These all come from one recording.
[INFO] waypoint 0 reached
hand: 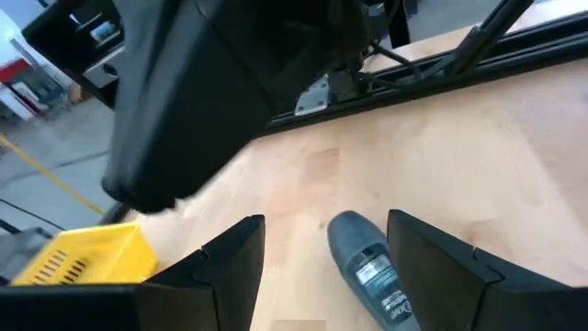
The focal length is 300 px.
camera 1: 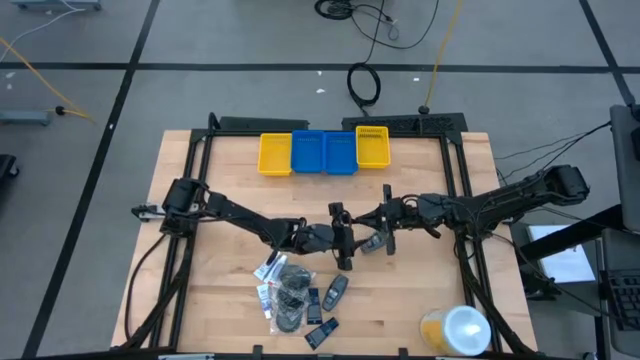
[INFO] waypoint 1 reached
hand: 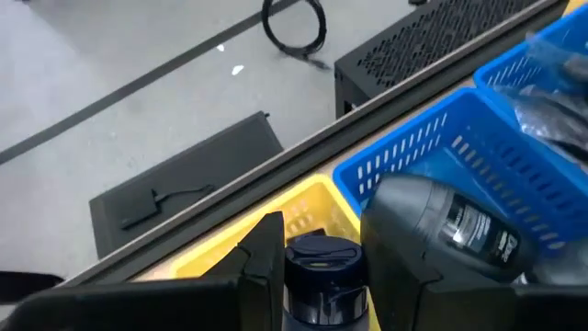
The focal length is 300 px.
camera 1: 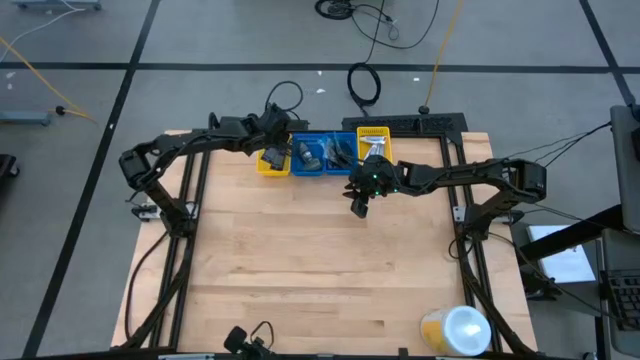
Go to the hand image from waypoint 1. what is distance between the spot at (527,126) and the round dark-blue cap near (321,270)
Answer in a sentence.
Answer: Measured point to point, the spot at (527,126) and the round dark-blue cap near (321,270) are 16.4 centimetres apart.
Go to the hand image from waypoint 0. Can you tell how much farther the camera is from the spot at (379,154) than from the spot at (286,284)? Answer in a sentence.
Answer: From the viewpoint, the spot at (379,154) is farther than the spot at (286,284) by approximately 7.7 centimetres.
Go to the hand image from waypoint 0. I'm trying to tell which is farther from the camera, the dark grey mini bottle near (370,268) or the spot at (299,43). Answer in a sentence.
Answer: Between the dark grey mini bottle near (370,268) and the spot at (299,43), the one lying at greater depth is the dark grey mini bottle near (370,268).
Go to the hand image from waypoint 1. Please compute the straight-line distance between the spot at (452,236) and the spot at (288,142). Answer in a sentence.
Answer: The direct distance between the spot at (452,236) and the spot at (288,142) works out to 104.8 centimetres.
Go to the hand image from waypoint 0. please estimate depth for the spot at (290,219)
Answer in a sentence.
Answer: The distance from the camera to the spot at (290,219) comes out to 32.6 centimetres.
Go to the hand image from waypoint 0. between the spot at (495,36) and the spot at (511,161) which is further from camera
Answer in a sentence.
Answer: In terms of distance to the camera, between the spot at (495,36) and the spot at (511,161) the larger belongs to the spot at (495,36).
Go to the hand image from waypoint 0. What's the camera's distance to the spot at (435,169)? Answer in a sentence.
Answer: The spot at (435,169) sits 29.7 centimetres from the camera.
